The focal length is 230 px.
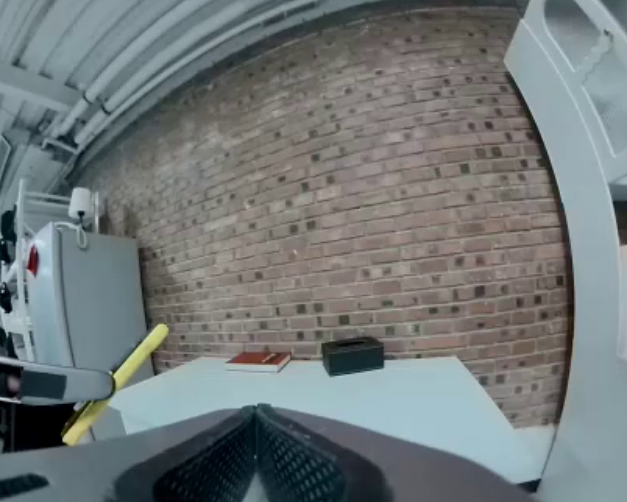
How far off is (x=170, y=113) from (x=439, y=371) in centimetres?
194.4

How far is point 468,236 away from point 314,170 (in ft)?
2.180

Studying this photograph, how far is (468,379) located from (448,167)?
75.3 cm

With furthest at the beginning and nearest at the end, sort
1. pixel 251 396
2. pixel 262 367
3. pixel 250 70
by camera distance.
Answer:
pixel 250 70 > pixel 262 367 > pixel 251 396

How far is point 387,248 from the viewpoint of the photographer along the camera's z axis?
3.042ft

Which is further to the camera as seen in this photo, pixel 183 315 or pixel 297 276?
pixel 183 315

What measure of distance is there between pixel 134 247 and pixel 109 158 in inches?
39.12

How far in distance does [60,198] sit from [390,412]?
7.741 feet

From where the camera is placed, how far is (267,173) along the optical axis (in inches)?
42.26

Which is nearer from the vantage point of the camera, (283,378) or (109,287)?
(283,378)

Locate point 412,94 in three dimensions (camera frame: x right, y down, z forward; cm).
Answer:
(44.7, -67.9, 95.2)

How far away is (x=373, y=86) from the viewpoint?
994 mm

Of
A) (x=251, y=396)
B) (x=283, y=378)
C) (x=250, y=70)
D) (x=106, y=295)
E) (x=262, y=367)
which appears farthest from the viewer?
(x=250, y=70)

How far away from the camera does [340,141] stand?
3.309 ft

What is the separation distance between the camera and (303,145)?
104.5cm

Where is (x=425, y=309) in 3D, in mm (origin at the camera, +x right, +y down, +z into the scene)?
(431, 211, 872)

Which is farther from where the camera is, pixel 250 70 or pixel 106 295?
pixel 250 70

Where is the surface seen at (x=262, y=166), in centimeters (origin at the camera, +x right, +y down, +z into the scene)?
(-22.7, -40.6, 108.3)

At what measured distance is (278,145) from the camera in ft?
3.523

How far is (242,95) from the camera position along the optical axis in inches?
45.35

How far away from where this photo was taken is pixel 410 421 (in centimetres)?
44.0

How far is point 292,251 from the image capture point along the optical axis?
1013mm

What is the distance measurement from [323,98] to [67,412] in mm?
1296
